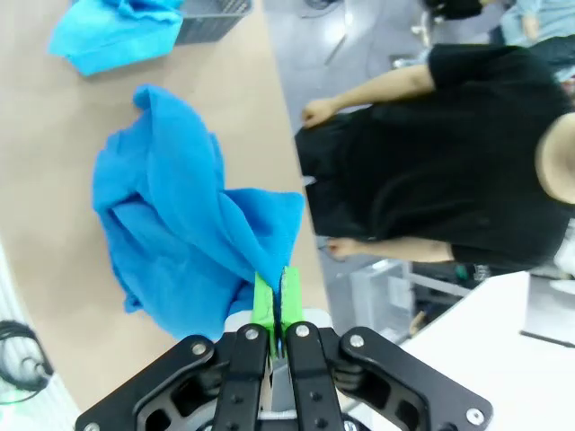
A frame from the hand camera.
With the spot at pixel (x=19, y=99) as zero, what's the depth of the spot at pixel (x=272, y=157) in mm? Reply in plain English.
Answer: The offset in depth of the spot at pixel (x=272, y=157) relative to the spot at pixel (x=19, y=99) is 244 millimeters.
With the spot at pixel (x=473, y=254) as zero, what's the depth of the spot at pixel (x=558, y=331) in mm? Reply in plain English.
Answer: The offset in depth of the spot at pixel (x=558, y=331) relative to the spot at pixel (x=473, y=254) is 1306 millimeters.
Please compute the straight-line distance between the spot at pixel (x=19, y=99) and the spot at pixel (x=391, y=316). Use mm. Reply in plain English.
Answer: Between the spot at pixel (x=19, y=99) and the spot at pixel (x=391, y=316), the distance is 2214 millimeters.
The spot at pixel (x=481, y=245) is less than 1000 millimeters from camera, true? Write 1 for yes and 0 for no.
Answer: 1
